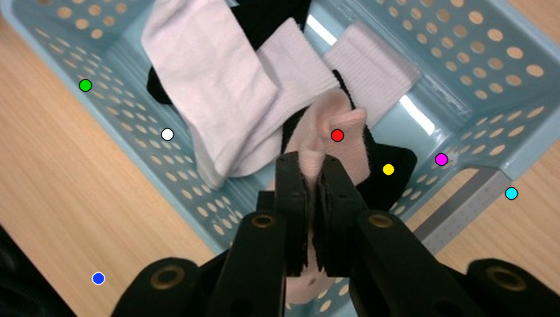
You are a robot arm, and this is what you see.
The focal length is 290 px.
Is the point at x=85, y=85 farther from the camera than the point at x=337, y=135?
Yes.
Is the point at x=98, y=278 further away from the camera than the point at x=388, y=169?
Yes.
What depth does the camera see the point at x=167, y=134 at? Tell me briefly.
Around 9.2 inches.
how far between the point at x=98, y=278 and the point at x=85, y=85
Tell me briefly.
Roughly 7.0 inches in a straight line.
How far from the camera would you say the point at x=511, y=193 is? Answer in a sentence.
The camera is 8.9 inches from the point at x=511, y=193.
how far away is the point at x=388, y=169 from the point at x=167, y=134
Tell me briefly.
Somewhere around 7.0 inches.
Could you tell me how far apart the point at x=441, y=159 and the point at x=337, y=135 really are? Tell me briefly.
Straight line: 4.7 inches.
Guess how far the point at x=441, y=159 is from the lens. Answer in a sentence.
It's roughly 8.4 inches from the lens.
